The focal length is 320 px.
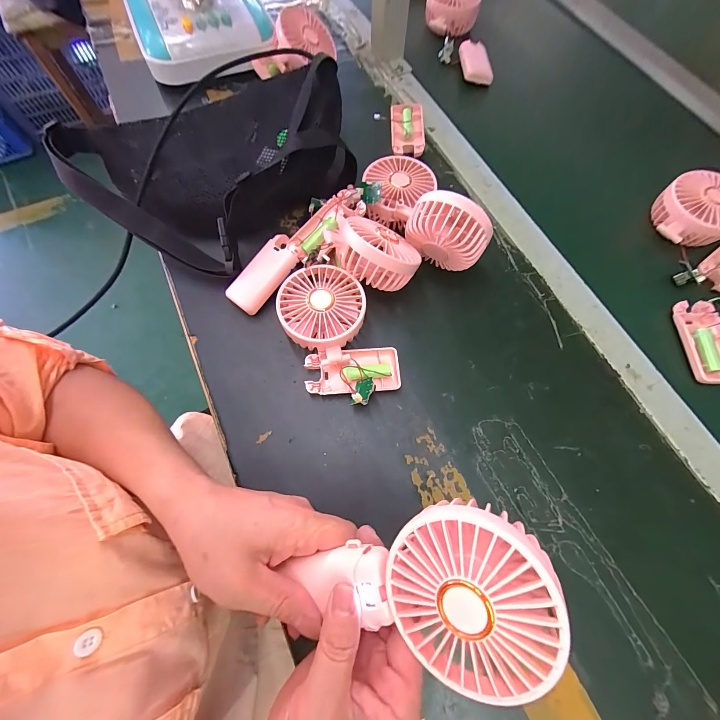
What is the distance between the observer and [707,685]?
25.0 centimetres

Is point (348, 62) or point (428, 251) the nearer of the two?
point (428, 251)

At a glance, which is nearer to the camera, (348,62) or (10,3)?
(348,62)

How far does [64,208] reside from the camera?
1.319 metres

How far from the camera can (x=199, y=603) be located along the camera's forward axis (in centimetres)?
24.0

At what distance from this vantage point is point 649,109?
460 mm

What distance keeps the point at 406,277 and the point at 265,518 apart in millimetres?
246

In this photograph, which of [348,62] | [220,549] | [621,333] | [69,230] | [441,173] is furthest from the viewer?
[69,230]

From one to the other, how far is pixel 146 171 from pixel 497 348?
0.437m

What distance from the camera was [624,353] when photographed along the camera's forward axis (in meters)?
0.337

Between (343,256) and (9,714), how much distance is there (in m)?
0.356

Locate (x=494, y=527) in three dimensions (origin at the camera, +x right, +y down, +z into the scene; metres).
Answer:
(0.067, 0.084, 0.160)

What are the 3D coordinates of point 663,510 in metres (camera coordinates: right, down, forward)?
(0.277, 0.137, 0.291)

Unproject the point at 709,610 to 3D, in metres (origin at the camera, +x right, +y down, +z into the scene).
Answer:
(0.293, 0.211, 0.267)

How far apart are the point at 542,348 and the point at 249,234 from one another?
36.6 centimetres

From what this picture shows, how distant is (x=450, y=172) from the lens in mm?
425

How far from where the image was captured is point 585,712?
0.801 feet

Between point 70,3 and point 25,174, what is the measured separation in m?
0.787

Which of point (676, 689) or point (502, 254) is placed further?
point (502, 254)

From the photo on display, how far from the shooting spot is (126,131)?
14.04 inches

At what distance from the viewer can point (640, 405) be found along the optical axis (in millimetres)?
324

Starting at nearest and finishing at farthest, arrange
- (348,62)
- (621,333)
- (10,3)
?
1. (621,333)
2. (348,62)
3. (10,3)
